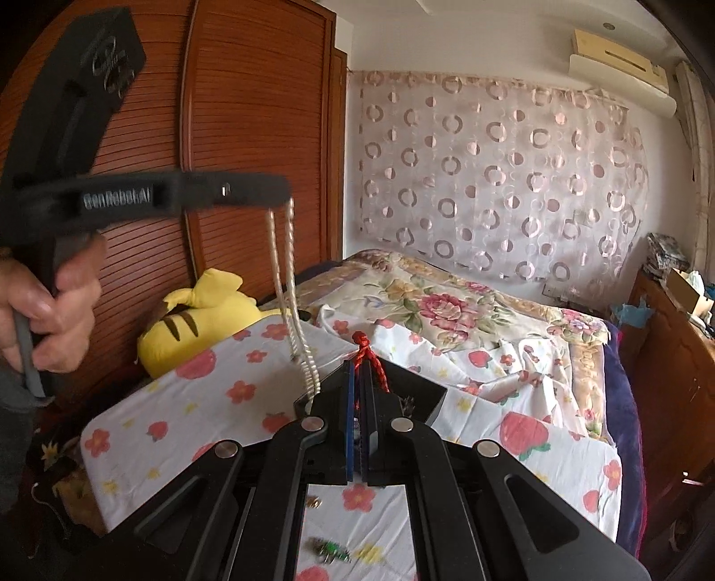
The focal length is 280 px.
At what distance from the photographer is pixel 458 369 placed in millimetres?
725

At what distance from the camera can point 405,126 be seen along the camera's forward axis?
1734 millimetres

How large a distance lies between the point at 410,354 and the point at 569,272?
5.190ft

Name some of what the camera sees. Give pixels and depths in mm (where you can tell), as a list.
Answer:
- red cord (377,366)
- strawberry-print cloth (188,402): 324 mm
- yellow plush toy (201,322): 663 mm
- wooden wardrobe (250,134): 812 mm
- necklace (286,277)
- black jewelry box (431,396): 310 mm

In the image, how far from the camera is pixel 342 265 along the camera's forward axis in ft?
4.458

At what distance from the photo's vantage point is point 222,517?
0.143 ft

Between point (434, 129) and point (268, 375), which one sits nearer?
point (268, 375)

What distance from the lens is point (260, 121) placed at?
82.2 centimetres

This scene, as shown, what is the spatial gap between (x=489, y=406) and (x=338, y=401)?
1.071 ft

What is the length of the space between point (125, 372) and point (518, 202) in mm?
2250

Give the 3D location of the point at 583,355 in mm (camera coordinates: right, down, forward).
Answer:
(877, 207, 777)

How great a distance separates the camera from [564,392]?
59.9 centimetres

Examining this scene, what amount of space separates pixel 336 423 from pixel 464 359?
0.815 meters

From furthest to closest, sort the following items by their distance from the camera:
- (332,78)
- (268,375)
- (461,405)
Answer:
1. (332,78)
2. (268,375)
3. (461,405)

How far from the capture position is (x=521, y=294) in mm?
1801

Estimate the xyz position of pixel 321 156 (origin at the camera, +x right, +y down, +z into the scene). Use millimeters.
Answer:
(-164, -680, 1158)

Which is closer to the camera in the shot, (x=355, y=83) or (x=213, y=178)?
(x=213, y=178)

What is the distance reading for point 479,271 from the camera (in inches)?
75.96
